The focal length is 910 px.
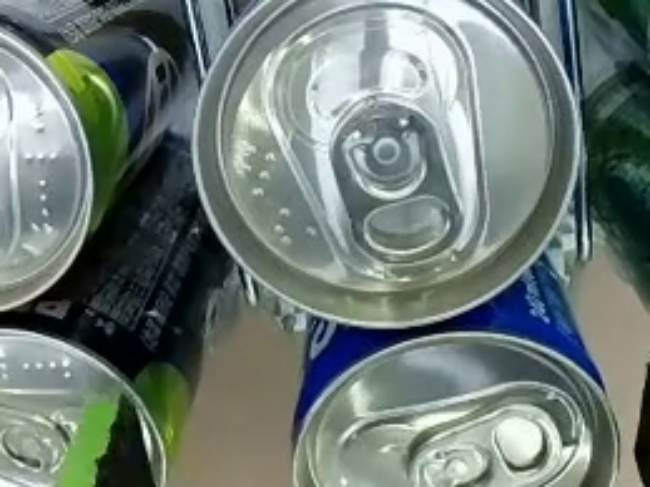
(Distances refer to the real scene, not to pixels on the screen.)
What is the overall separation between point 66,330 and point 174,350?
27 mm

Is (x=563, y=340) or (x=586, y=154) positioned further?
(x=586, y=154)

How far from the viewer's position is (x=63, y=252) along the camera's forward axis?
0.468 feet

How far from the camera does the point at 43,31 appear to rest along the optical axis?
0.463 ft

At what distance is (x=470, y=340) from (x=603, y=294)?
168mm

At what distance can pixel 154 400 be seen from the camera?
0.161m

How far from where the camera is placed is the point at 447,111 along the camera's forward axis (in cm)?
11.4

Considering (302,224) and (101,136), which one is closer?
(302,224)

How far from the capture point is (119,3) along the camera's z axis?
185mm

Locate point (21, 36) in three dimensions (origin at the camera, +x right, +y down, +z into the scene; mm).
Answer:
(-47, -31, 133)

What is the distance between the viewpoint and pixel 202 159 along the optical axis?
0.391ft

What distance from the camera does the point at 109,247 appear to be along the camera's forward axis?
0.181 metres

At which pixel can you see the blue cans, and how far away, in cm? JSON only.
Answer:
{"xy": [387, 144], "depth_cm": 11.6}

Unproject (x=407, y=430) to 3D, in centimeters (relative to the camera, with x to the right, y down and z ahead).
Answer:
(1.2, 2.8, 13.5)

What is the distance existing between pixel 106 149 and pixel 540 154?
70 mm

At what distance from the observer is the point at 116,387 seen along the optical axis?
6.05 inches

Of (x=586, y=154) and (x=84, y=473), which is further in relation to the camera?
(x=586, y=154)
